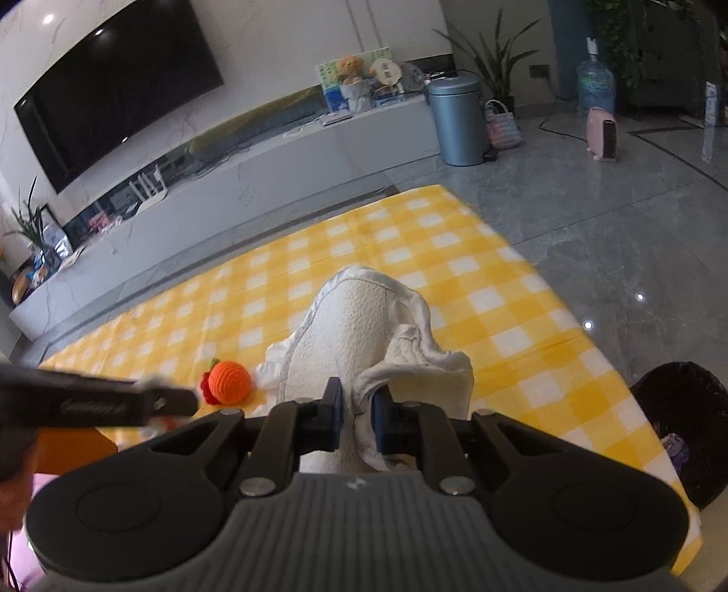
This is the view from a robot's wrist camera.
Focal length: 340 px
Input: Between point column 574, row 99 and point column 441, row 99, which is at greater depth?
Output: That would be point column 574, row 99.
Input: Please verify whether the lens is less than 0.77 m from point column 586, row 138.
Output: No.
Input: Figure out whether point column 516, row 272 or point column 497, row 182 is nearer the camera.
Output: Point column 516, row 272 is the nearer one.
Input: Q: distance between point column 213, row 355 and point column 574, row 99?
Output: It comes to 2.55 m.
Input: Can you tell me which is farther away, point column 213, row 355 or point column 447, row 85?
Output: I think point column 447, row 85.
Input: Q: distance between point column 441, row 99 and point column 516, row 272?
Output: 1.26 m
